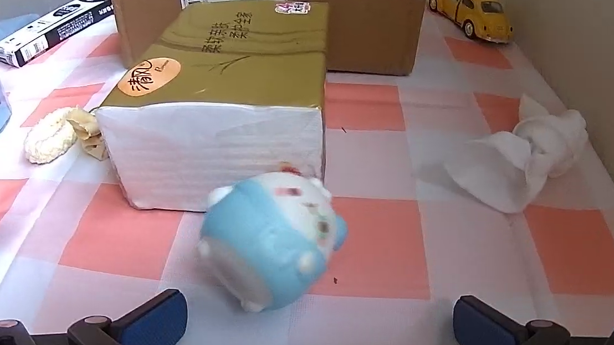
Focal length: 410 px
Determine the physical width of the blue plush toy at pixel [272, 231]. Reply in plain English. Approximately 1.9 inches.
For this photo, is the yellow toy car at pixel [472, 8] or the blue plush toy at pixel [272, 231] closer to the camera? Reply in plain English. The blue plush toy is nearer the lens.
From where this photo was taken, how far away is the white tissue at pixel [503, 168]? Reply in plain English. Roughly 7.4 inches.
